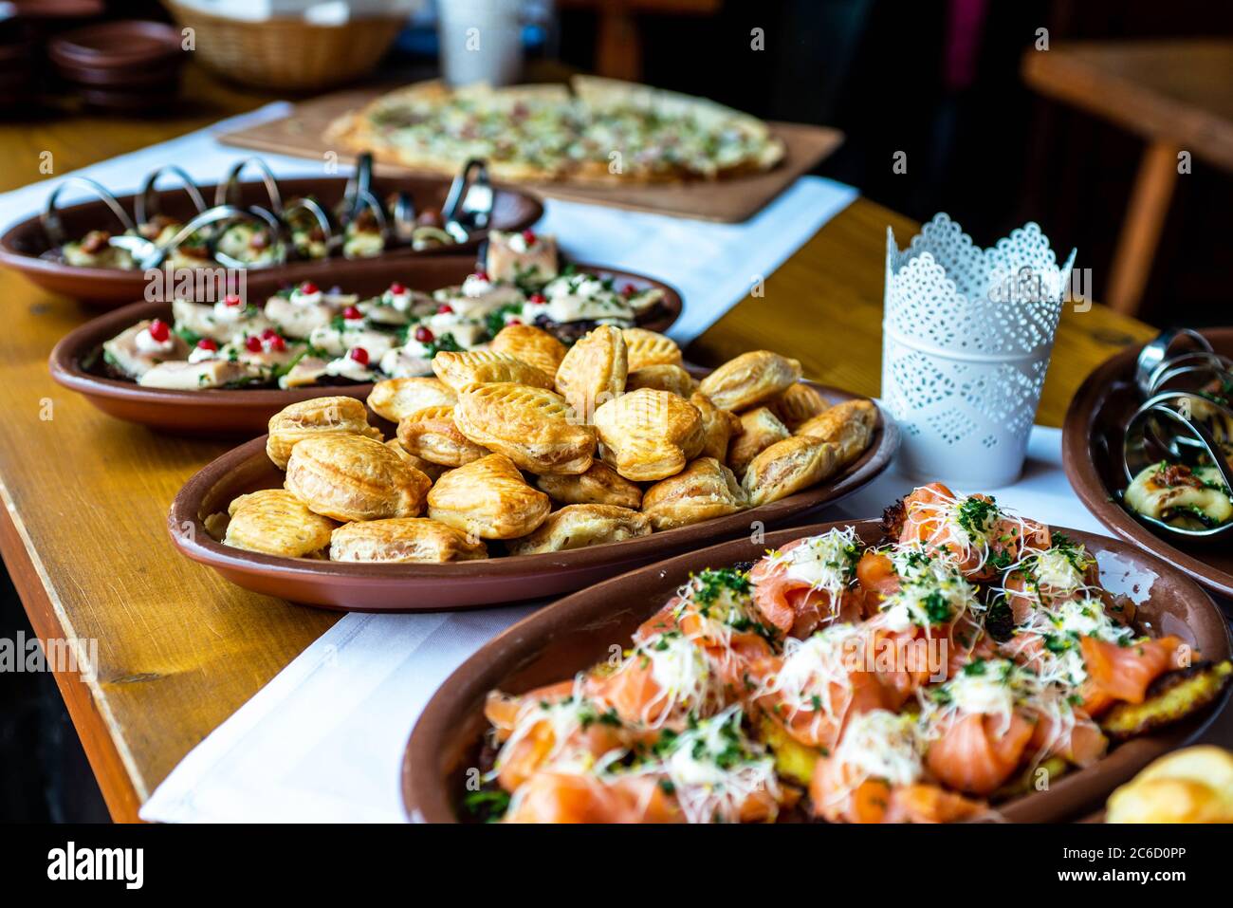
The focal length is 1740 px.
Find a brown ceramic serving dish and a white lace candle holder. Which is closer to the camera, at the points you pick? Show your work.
Brown ceramic serving dish: pixel (469, 572), depth ~ 78.6 cm
White lace candle holder: pixel (968, 349), depth ~ 93.1 cm
Comparison: 78.6 < 93.1
Closer: brown ceramic serving dish
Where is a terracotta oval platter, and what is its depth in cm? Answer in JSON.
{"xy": [654, 583], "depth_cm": 78.0}
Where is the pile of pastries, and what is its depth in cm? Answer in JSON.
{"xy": [542, 453], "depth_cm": 83.4}
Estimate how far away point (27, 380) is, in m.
1.089
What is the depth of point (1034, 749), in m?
0.701
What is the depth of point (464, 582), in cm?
78.6
